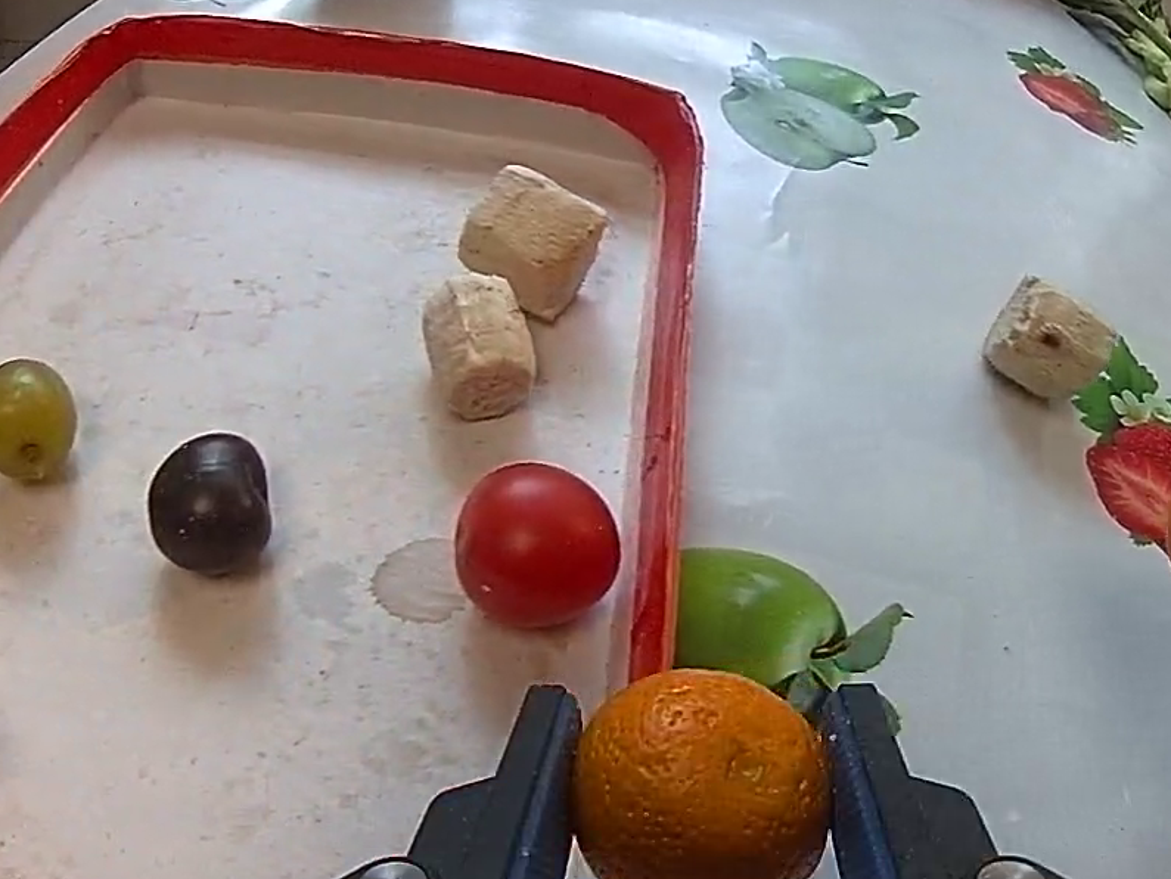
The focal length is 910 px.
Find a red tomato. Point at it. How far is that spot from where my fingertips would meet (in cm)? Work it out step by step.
Where the fingertips would meet: pixel (696, 713), depth ~ 13.1 cm
Red tomato: pixel (534, 530), depth ~ 16.7 cm
Forward = object depth - fingertip depth = 16.7 - 13.1 = 3.6 cm
Right of the fingertips ~ -3.0 cm
Down from the fingertips ~ -2.5 cm
Straight-line distance = sqrt(forward**2 + right**2 + down**2) = sqrt(3.6**2 + (-3.0)**2 + (-2.5)**2) = 5.3 cm
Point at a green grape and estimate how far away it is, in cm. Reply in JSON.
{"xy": [25, 418], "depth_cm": 15.4}
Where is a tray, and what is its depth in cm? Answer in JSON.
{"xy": [214, 217], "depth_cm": 22.8}
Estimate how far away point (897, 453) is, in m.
0.240
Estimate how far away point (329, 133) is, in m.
0.261
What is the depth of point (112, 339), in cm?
19.5
